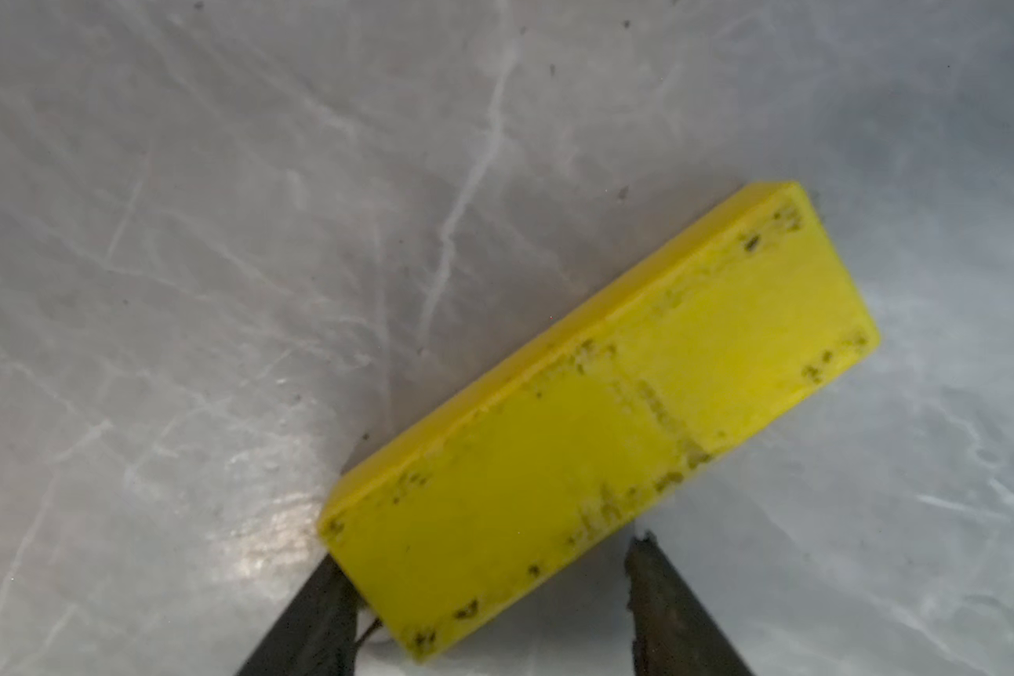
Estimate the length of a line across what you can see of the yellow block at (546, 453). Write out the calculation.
Real size ~ 9.0 cm
Edges: (358, 588), (833, 251)
Size in pixels = sqrt((833 - 358)**2 + (588 - 251)**2) = 582 px
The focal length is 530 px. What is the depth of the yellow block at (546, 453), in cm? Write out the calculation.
Distance from the camera = focal length * real size / size in pixels = 530 * 9.0 / 582 = 8.2 cm
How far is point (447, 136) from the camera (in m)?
0.089
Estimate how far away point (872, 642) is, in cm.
10.6
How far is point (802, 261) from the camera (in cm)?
8.2
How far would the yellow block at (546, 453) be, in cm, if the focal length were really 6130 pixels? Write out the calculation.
Distance from the camera = focal length * real size / size in pixels = 6130 * 9.0 / 582 = 94.8 cm
